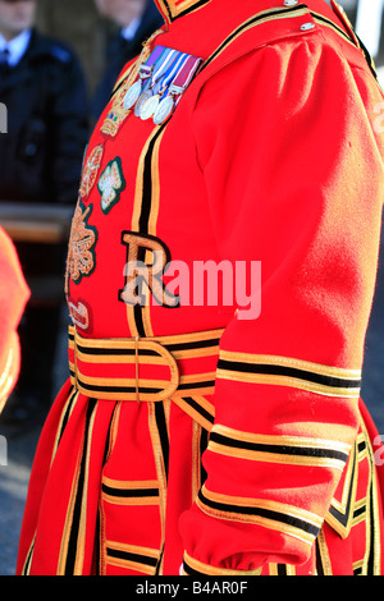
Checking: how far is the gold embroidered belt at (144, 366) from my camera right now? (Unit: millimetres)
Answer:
I'd estimate 1439 mm.
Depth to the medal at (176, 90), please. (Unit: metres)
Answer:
Depth: 1.408 m.
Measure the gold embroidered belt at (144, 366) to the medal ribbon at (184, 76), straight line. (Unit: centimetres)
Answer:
35.3 cm or so.
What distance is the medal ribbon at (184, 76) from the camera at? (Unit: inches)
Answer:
Approximately 55.5 in.
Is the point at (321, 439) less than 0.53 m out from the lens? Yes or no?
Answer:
no
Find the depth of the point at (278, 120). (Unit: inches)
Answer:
It's roughly 50.7 in from the lens.
